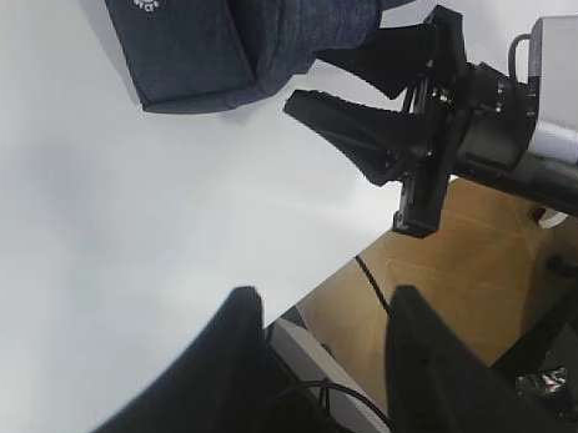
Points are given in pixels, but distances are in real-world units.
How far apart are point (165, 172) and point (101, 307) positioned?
0.09 meters

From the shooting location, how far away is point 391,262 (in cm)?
143.0

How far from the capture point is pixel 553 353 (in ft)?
1.82

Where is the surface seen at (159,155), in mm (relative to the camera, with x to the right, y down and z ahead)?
(-80, -38, 380)

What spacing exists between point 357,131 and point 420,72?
56 millimetres

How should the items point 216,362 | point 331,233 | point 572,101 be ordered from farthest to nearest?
point 331,233 > point 572,101 > point 216,362

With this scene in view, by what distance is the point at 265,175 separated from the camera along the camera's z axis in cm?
41.7

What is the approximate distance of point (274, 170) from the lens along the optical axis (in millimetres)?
420

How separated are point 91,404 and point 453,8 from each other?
1.291 feet

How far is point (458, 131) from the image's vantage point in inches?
10.93

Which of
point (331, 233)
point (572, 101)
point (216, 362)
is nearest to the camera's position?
point (216, 362)

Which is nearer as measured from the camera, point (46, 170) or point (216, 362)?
point (216, 362)

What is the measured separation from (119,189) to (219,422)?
30.8cm

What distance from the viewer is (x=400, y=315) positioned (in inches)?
4.11

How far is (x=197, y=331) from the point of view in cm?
40.1

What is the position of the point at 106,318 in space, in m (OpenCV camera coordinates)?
(-0.106, 0.059, 0.372)

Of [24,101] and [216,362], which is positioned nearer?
[216,362]

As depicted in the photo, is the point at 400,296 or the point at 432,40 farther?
the point at 432,40

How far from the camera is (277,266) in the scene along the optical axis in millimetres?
427

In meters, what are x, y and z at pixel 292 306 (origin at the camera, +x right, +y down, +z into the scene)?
(0.003, 0.063, 0.436)

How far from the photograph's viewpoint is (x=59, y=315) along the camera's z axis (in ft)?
1.18

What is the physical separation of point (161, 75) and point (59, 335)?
0.16 meters

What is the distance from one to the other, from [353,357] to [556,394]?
33.49 inches
